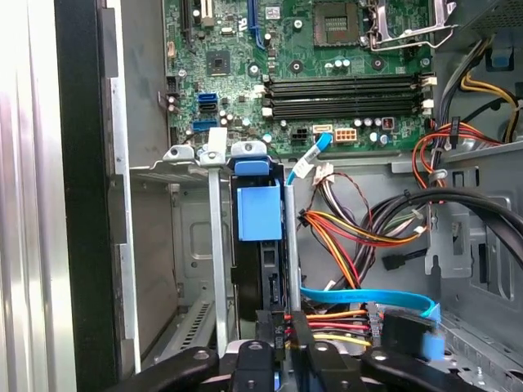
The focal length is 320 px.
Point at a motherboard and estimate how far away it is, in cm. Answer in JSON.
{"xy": [283, 73], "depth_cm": 29.5}
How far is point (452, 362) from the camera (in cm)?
20.5
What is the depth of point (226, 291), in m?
0.163
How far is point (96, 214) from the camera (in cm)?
14.1
